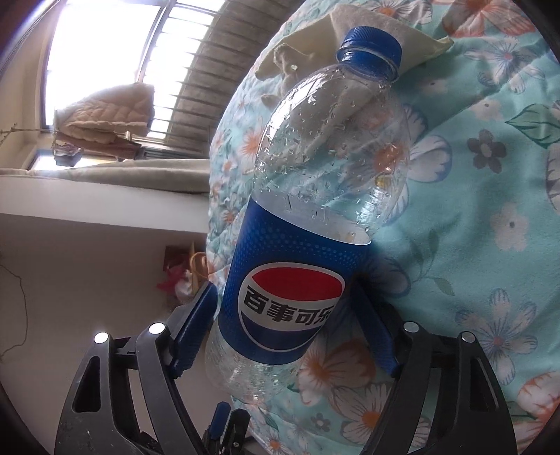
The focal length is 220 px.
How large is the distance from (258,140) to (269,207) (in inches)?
5.82

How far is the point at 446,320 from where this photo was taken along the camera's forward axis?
6.3 cm

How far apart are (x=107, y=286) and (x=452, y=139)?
1621 millimetres

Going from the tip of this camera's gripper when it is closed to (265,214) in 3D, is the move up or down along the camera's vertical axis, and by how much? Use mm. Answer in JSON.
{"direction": "up", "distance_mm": 42}

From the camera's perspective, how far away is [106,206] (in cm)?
86.1

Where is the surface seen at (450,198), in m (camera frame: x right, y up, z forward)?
(0.065, 0.013, 0.066)

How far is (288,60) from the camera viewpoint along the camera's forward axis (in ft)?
0.40

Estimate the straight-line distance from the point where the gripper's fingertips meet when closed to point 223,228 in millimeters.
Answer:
152

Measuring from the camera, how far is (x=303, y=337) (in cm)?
9.1

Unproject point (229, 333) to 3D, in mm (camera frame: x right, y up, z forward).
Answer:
(-29, -51, 96)

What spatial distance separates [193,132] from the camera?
6.426 feet

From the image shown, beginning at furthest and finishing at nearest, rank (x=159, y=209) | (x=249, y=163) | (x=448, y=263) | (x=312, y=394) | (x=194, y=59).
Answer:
(x=194, y=59) > (x=159, y=209) > (x=249, y=163) > (x=312, y=394) > (x=448, y=263)

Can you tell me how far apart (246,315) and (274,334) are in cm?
1.5

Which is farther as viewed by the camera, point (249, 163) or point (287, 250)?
point (249, 163)

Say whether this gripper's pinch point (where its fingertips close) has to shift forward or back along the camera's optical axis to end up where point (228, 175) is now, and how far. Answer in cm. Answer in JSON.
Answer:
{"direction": "forward", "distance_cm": 12.5}

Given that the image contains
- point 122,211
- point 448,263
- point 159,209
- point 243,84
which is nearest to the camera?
point 448,263

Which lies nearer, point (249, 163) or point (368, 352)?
point (368, 352)

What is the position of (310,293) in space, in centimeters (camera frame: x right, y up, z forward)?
(0.9, -2.4, 8.0)

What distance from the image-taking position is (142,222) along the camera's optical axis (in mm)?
960

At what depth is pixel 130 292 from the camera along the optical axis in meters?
1.13

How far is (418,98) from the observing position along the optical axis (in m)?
0.07

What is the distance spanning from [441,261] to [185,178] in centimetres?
135.8

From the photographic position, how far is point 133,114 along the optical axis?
3.836 feet

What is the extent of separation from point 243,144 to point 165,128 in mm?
2189

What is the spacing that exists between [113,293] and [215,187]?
1.39 meters

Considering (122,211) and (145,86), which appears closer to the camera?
(122,211)

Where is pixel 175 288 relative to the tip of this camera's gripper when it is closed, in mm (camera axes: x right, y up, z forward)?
(-619, -284, 928)
